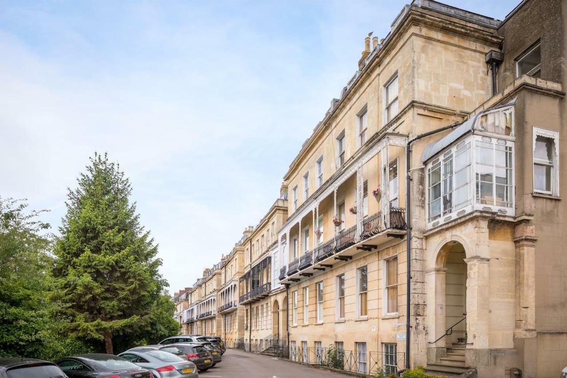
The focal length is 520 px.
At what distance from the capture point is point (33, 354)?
18.1 meters

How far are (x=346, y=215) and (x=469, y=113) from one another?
779 cm

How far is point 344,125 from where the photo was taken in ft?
83.9

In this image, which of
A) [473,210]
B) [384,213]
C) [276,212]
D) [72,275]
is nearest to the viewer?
[473,210]

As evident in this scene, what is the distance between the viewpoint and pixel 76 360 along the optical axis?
14.2 meters

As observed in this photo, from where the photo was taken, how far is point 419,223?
58.6 feet

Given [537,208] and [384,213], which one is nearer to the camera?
[537,208]

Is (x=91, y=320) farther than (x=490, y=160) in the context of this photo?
Yes

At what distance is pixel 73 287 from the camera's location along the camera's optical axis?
2569 cm

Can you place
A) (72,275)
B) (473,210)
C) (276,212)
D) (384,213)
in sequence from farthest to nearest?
(276,212), (72,275), (384,213), (473,210)

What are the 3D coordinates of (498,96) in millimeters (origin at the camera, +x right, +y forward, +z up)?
(6891, 16672, 2967)

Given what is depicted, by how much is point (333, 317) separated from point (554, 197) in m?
12.5

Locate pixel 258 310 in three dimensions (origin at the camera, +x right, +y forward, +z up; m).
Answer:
(-2.43, 49.56, -11.60)

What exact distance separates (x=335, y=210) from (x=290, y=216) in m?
8.64

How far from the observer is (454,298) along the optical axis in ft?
58.5

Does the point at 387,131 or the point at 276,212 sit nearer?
the point at 387,131

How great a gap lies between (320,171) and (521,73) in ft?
43.3

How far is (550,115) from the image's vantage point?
16172 millimetres

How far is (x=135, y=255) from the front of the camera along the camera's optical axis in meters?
27.5

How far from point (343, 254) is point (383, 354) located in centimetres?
491

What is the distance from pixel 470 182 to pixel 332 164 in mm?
12284

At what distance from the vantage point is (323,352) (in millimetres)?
25797

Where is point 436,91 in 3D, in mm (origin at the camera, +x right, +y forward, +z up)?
(5589, 19000, 3543)
